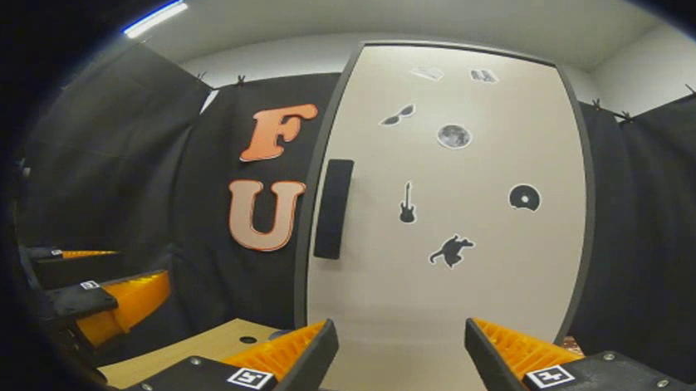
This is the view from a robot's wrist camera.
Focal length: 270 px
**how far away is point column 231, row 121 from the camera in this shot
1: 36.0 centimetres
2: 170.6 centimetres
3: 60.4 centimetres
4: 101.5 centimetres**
4

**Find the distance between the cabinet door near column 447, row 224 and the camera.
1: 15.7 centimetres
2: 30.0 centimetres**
2

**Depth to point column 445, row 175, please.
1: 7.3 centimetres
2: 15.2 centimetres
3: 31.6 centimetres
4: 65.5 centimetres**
3

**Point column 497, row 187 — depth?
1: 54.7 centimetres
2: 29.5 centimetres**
2

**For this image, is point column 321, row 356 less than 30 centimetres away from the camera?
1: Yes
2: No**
1

